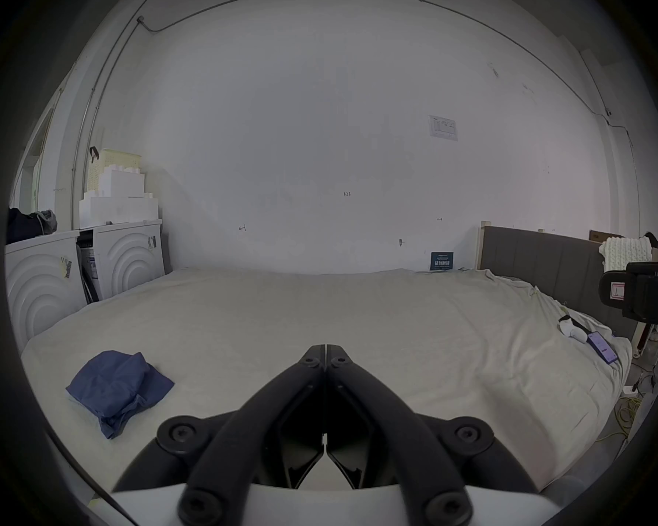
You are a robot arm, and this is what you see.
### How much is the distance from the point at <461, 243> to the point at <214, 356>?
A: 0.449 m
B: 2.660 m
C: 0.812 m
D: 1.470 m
D: 1.470 m

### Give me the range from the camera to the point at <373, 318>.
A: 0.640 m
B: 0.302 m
A: 0.640 m

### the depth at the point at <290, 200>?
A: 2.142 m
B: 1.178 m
B: 1.178 m

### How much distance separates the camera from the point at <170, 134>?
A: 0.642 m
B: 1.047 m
B: 1.047 m

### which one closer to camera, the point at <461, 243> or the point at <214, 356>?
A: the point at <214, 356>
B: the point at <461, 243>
A: the point at <214, 356>

